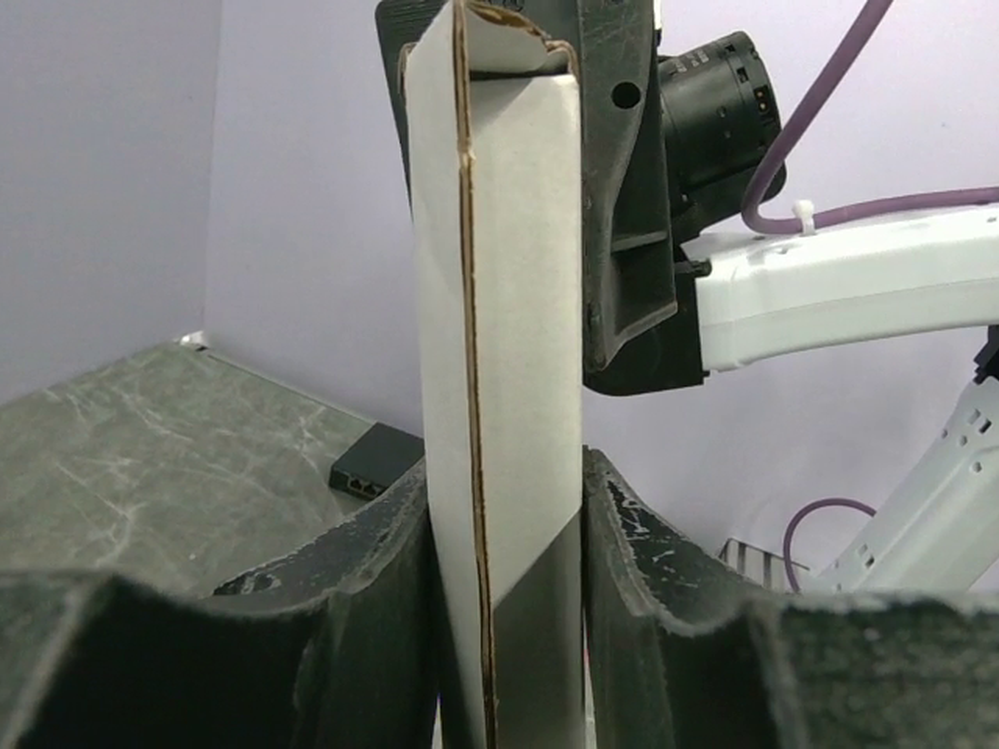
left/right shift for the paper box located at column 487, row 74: 0.2 cm left
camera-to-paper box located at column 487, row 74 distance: 9.3 cm
